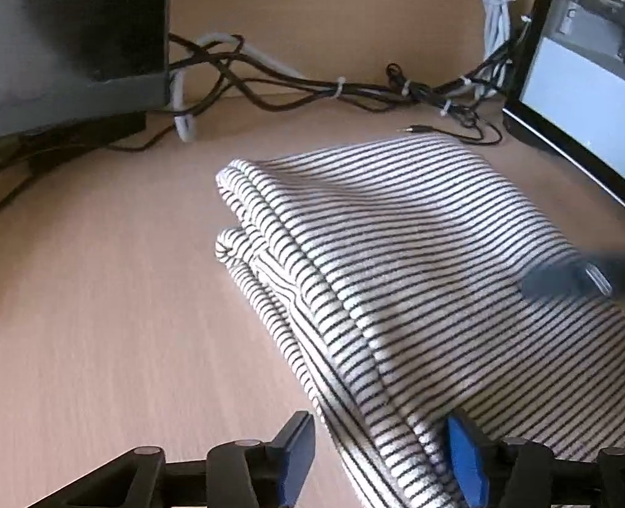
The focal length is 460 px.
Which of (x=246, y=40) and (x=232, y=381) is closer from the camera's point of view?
(x=232, y=381)

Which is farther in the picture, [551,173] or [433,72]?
[433,72]

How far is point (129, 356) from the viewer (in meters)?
0.209

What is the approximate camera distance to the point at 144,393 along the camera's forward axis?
19.5cm

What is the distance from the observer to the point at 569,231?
13.13 inches

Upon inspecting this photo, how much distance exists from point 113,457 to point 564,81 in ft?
1.602

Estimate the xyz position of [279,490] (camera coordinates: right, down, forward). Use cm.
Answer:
(-0.9, 5.3, 9.4)

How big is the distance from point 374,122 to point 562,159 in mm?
211

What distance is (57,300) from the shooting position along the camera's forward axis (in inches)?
9.09

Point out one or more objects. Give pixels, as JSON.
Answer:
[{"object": "monitor", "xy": [7, 18]}, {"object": "striped garment", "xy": [411, 288]}]

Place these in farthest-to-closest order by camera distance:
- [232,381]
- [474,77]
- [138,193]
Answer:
1. [474,77]
2. [138,193]
3. [232,381]

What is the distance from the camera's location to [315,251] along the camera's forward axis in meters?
0.159

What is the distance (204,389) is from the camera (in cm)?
20.0

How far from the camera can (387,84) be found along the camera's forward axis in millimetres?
489

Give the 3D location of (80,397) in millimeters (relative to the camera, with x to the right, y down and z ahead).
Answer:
(-111, 62, 188)

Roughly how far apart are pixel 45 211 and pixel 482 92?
1.532ft

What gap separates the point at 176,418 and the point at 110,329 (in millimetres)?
65

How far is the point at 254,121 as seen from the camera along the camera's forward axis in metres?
0.408
